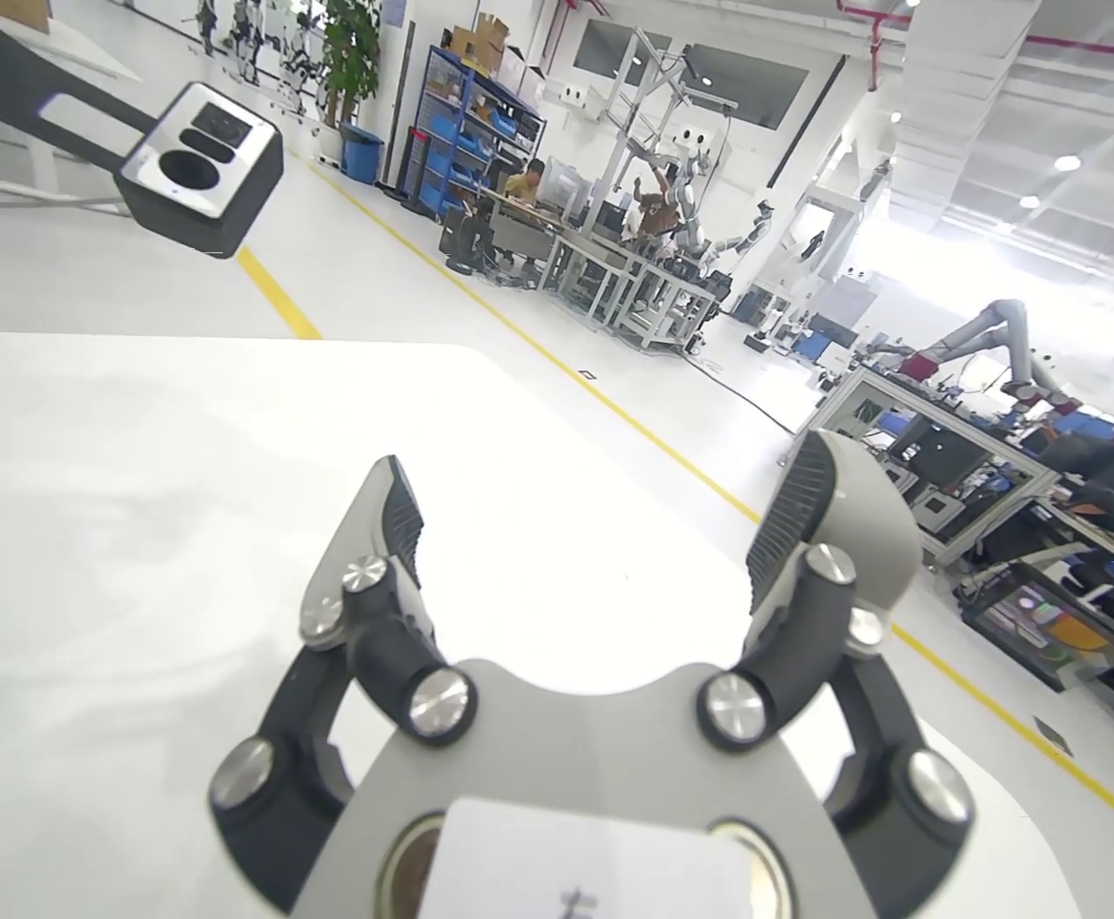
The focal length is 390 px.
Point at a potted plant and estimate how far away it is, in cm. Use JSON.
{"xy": [350, 75], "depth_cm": 415.1}
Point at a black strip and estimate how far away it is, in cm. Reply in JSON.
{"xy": [841, 62], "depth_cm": 516.9}
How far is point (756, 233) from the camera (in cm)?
425.9
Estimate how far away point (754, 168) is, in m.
5.817
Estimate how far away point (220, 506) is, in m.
0.311
